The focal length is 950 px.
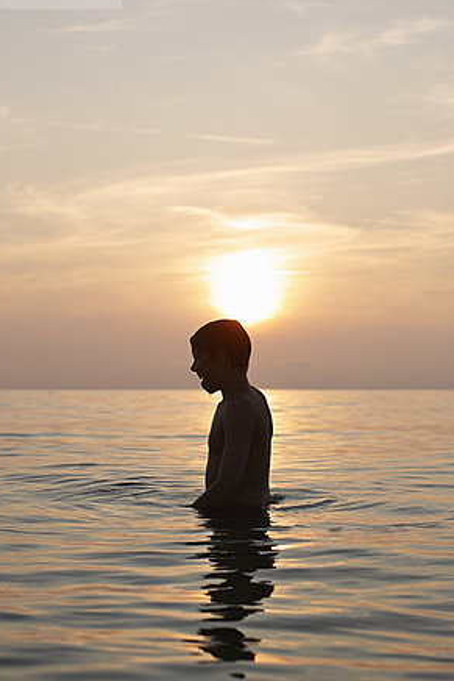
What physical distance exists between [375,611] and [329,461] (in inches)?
448

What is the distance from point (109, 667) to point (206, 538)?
3646 millimetres

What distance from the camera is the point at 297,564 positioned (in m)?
6.99

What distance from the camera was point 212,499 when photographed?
8345 mm

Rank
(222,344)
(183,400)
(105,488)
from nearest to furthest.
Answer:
(222,344), (105,488), (183,400)

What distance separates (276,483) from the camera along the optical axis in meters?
12.9

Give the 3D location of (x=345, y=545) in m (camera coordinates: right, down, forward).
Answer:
(0.98, 1.70, 7.85)

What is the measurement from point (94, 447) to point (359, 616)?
14716 millimetres

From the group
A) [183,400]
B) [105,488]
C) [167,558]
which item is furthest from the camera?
[183,400]

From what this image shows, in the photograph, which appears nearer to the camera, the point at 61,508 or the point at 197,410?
the point at 61,508

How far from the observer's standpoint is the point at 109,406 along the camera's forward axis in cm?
5250

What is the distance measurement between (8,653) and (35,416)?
3192 centimetres

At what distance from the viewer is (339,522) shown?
9202 millimetres

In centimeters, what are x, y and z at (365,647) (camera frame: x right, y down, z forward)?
(70, 156, 480)

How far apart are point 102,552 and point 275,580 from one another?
1653 mm

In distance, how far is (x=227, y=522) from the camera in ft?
28.1

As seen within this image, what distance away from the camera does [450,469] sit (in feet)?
50.4

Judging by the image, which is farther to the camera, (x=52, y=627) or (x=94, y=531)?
(x=94, y=531)

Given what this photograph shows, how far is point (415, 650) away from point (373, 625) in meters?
0.50

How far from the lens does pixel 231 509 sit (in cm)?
860

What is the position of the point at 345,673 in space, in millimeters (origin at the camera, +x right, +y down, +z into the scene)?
(544, 1530, 4336)

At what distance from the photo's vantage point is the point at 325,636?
5018 millimetres

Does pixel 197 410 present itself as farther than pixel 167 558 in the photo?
Yes
